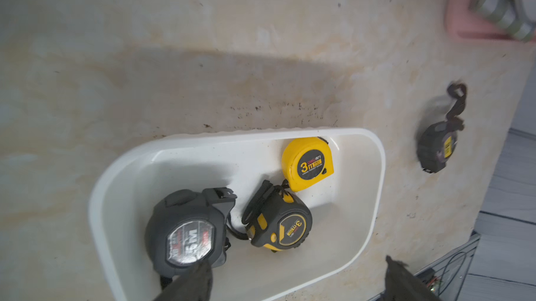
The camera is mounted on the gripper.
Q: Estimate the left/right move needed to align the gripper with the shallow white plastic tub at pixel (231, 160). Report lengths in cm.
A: Left 6.2cm.
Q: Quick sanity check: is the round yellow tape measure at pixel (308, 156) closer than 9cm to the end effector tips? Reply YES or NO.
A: NO.
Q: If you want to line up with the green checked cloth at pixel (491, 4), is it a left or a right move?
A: Right.
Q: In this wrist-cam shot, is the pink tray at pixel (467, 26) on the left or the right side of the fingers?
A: Right.
